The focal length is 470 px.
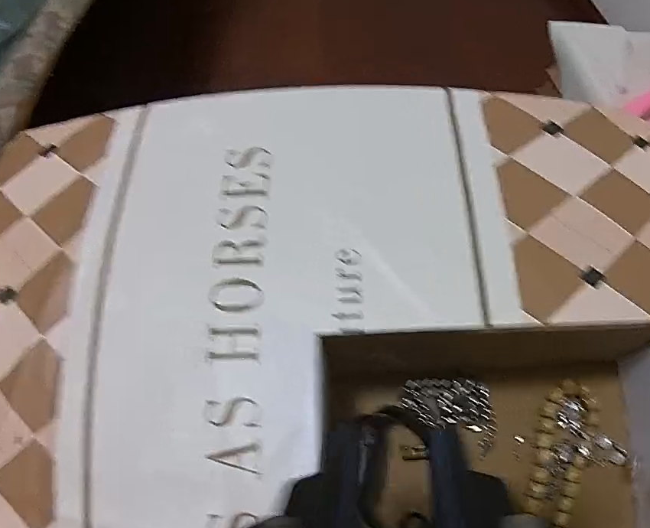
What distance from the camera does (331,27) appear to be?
1044 mm

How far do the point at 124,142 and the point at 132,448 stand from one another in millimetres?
211

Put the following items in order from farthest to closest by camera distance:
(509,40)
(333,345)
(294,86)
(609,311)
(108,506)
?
(509,40) > (294,86) > (609,311) > (108,506) > (333,345)

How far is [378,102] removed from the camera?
0.321m

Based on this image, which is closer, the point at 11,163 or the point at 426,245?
the point at 426,245

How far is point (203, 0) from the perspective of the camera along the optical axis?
44.56 inches

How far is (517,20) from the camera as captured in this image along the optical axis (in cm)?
107.3

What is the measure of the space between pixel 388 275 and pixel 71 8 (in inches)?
22.11

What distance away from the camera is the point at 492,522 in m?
0.077

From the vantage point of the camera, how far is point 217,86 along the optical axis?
96.8 centimetres

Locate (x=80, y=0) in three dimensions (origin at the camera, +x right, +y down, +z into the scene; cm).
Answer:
(-34.5, -36.6, 50.8)

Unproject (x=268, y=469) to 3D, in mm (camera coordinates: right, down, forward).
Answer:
(-30, 102, 219)

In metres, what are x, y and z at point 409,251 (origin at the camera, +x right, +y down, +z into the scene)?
(0.049, -0.008, 0.269)

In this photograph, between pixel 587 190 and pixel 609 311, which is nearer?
pixel 609 311

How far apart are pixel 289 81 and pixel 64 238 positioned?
0.782 m

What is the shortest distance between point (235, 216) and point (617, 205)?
0.256m

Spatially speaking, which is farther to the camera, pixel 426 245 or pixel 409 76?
pixel 409 76

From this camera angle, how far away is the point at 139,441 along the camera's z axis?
22.7 cm

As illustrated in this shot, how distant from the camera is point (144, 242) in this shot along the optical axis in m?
0.278

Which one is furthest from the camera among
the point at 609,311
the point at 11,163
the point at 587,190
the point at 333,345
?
the point at 11,163

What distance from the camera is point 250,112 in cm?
32.0

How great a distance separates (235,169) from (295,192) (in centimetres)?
4.5

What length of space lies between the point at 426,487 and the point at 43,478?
0.218 metres
